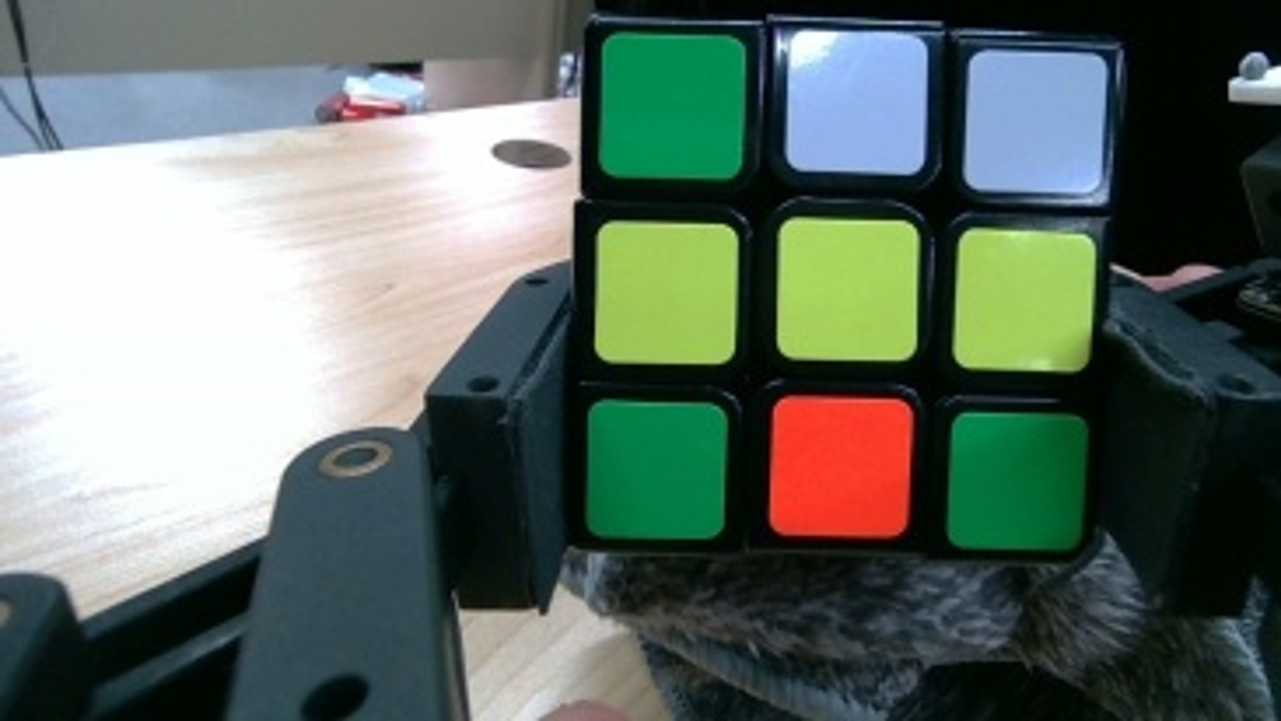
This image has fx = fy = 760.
Not the length, the width: how wide is the cube at (848, 288)? 5.9 centimetres
